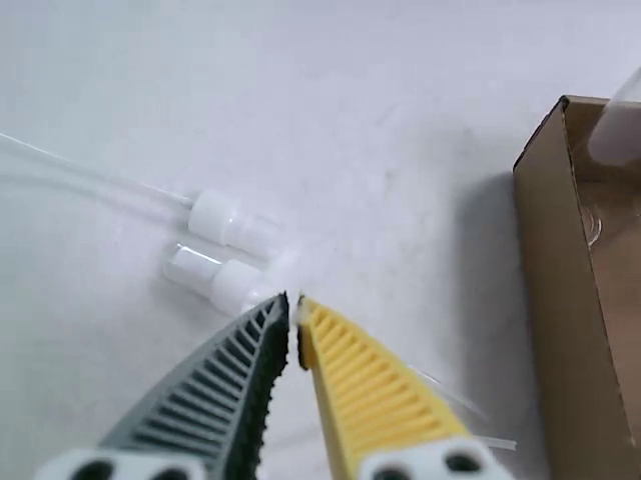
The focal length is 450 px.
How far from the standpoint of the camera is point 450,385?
196 mm

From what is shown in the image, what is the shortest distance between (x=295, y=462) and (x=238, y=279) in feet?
0.27

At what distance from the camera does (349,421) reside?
0.09m

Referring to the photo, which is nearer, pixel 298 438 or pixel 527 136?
pixel 298 438

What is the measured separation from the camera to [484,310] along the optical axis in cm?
21.2

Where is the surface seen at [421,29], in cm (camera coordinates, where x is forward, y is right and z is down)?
(30.6, 6.7, -14.6)

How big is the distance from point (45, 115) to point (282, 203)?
16.0cm

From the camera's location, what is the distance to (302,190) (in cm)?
24.4

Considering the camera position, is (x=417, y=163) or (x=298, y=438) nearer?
(x=298, y=438)

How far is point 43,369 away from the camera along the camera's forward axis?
199mm

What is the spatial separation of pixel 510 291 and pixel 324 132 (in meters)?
0.13

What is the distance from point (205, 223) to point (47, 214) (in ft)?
0.28

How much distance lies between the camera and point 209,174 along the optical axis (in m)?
0.25

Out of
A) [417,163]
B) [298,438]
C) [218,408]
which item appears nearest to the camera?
[218,408]

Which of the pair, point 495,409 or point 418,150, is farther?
point 418,150

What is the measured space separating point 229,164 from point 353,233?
0.08m

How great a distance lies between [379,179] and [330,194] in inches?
1.13

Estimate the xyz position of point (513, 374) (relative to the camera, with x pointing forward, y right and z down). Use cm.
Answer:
(19.8, 8.4, 5.7)

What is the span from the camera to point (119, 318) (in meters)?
0.21

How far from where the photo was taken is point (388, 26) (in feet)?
1.01

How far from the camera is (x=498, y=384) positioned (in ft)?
0.64

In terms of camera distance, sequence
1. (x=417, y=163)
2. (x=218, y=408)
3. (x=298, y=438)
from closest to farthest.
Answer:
1. (x=218, y=408)
2. (x=298, y=438)
3. (x=417, y=163)

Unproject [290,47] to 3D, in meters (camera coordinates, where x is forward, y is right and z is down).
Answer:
(0.301, -0.020, -0.131)
